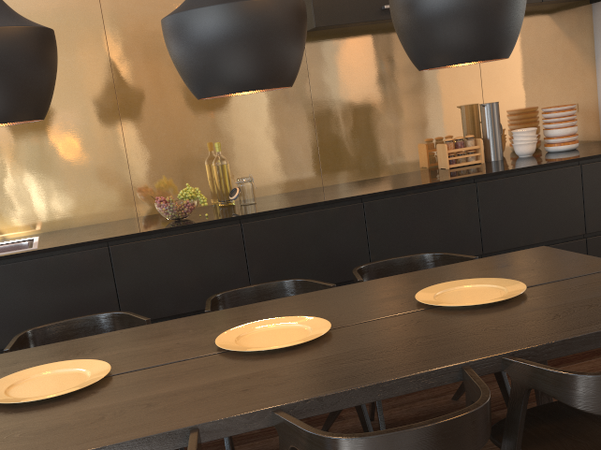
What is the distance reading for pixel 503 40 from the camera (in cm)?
245

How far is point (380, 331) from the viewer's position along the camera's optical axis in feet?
7.92

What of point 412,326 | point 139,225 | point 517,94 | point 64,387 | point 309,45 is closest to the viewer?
point 64,387

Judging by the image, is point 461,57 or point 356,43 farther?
point 356,43

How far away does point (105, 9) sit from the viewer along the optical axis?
4.38 m

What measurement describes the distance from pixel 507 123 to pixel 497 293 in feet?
8.70

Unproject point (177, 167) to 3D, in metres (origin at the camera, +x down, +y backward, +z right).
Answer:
(-0.31, -4.56, -0.67)

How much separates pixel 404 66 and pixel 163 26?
278 centimetres

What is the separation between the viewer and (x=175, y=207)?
401 cm

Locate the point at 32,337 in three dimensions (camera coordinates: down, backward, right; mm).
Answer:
(426, -3114, -1015)

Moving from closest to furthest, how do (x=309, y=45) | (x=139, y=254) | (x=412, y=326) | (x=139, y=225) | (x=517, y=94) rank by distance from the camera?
(x=412, y=326), (x=139, y=254), (x=139, y=225), (x=309, y=45), (x=517, y=94)

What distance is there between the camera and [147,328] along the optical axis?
2.84 m

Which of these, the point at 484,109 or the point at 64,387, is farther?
the point at 484,109

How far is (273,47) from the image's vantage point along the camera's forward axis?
7.32 ft

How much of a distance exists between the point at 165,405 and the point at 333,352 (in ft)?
1.65

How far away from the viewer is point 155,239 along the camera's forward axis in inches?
152

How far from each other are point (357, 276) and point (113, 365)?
116 centimetres

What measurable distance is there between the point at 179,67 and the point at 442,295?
3.71 ft

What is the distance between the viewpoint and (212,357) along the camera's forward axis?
238 centimetres

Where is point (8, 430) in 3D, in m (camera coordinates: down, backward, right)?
(0.50, -1.99, -0.71)

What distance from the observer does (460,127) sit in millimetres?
5013

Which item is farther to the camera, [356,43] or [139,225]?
[356,43]

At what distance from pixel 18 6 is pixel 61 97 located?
49 cm
